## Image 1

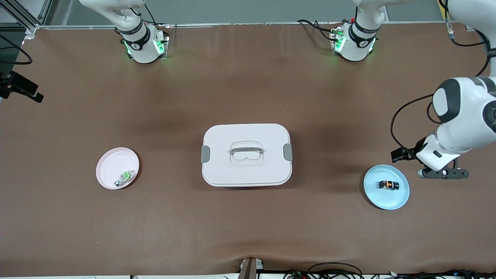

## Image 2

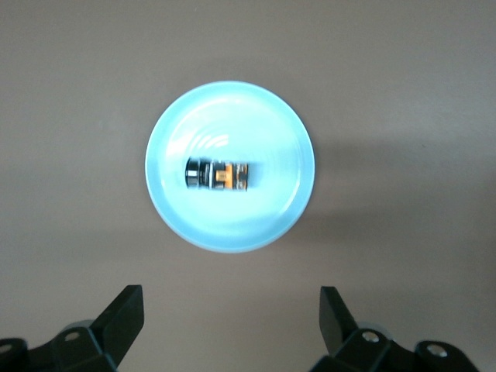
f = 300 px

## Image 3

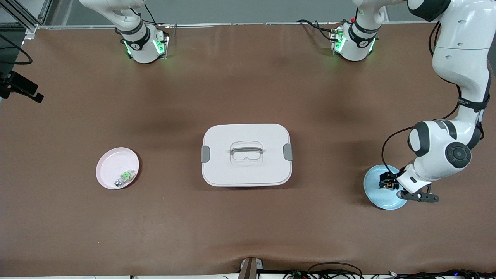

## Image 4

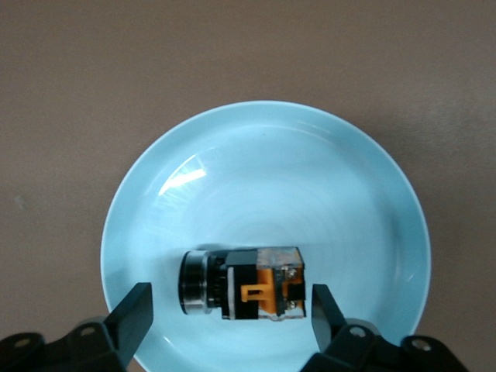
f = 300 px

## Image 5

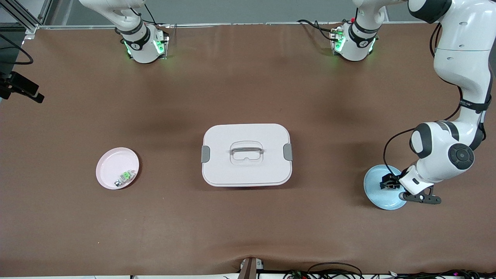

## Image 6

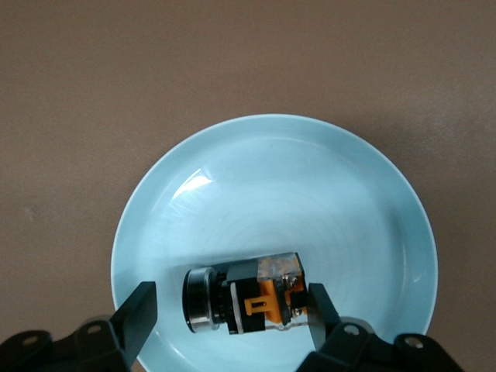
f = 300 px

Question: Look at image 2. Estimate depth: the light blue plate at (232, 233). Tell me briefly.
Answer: Looks like 35.0 cm.

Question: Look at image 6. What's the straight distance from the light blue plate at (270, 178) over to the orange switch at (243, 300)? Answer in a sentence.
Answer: It comes to 7.1 cm.

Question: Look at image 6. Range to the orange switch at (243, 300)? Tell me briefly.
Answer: Looks like 15.1 cm.

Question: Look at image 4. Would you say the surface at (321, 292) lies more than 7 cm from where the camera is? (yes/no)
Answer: yes

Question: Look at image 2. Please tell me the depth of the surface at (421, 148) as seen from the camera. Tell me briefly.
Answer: Around 33.7 cm.

